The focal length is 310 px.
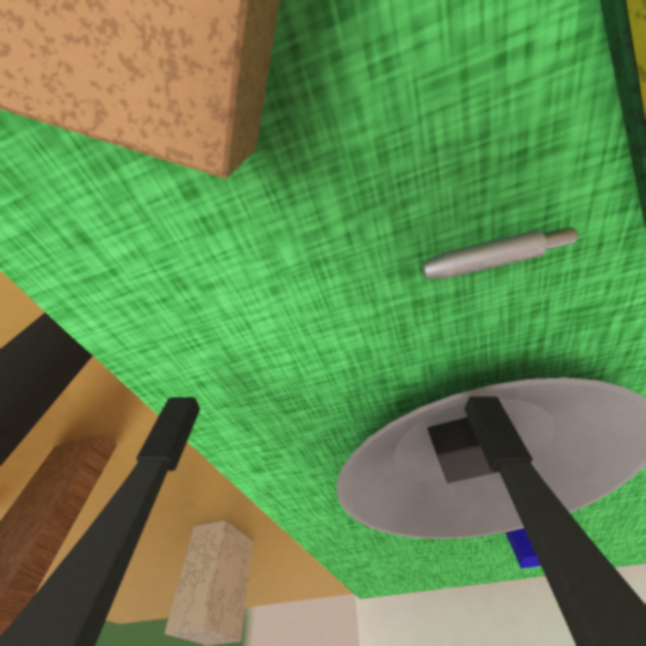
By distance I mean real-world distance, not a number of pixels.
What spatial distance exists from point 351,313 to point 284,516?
0.619ft

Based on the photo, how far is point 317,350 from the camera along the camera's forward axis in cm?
13.1

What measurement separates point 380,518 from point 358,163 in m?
0.197

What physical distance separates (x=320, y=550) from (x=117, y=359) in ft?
0.829

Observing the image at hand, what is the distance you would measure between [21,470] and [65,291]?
2475mm

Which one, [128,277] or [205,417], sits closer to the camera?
[128,277]

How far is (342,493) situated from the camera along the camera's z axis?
16.2 centimetres

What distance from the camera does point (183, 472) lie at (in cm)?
182.4

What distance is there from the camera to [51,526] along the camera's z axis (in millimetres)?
1252

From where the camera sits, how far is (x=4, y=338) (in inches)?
46.82

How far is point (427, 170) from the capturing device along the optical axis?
9.0cm

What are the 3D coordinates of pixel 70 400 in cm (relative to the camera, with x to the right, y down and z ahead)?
(-116.5, 36.0, 141.6)

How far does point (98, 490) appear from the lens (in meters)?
1.928

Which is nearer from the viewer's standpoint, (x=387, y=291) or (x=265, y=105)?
(x=265, y=105)

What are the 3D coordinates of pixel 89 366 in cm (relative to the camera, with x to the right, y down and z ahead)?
(-98.3, 18.2, 128.9)

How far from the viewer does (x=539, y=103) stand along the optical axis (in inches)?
3.18

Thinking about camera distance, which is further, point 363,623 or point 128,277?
point 363,623
